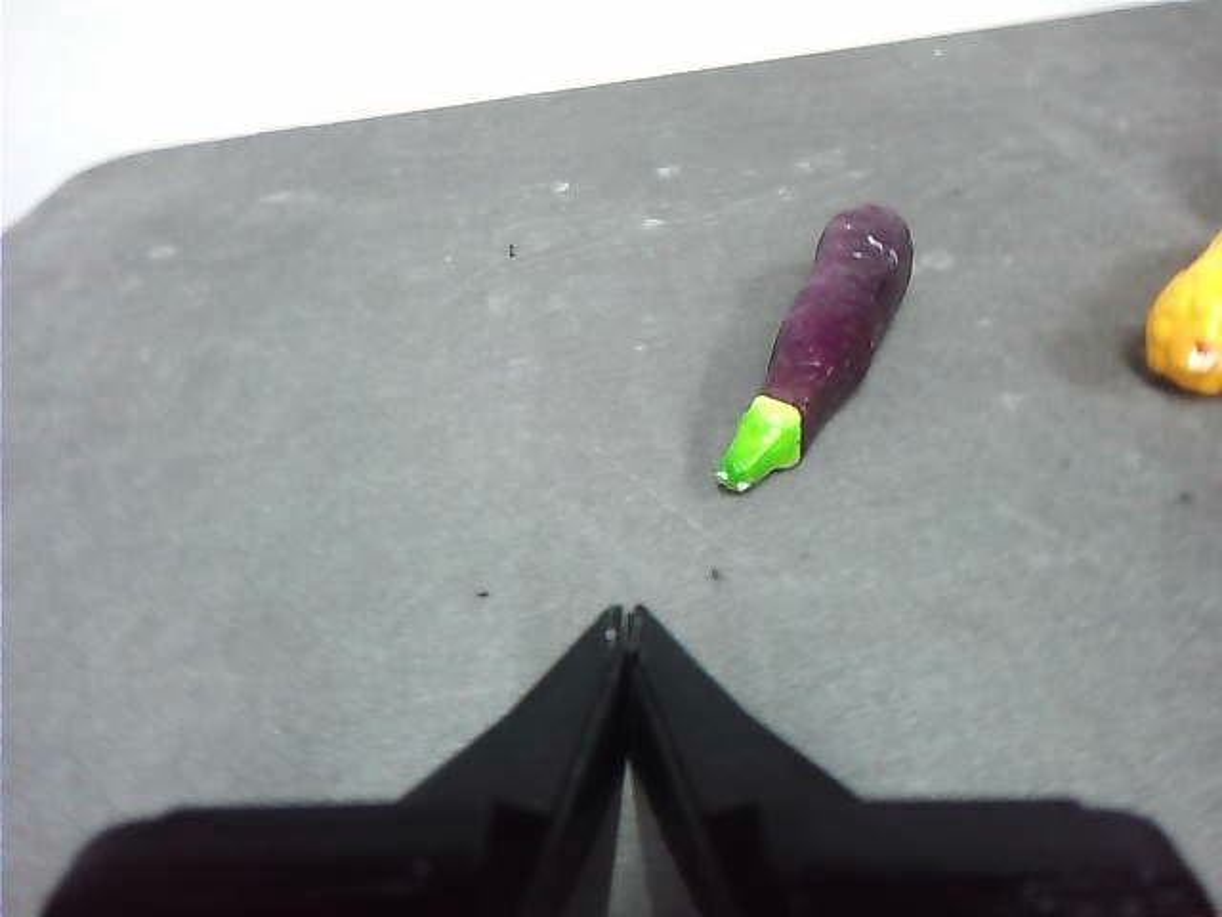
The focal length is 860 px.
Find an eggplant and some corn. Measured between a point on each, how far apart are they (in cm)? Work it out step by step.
Eggplant: at (825, 337), depth ≈ 31.3 cm
Corn: at (1188, 327), depth ≈ 29.5 cm
Offset in the image plane ≈ 11.8 cm
Depth offset = 31.3 - 29.5 = 1.8 cm
Straight-line distance = sqrt(offset in the image plane^2 + depth offset^2) = sqrt(11.8^2 + 1.8^2) = 11.9 cm
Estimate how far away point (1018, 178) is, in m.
0.462
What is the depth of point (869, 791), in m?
0.209
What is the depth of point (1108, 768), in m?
0.207
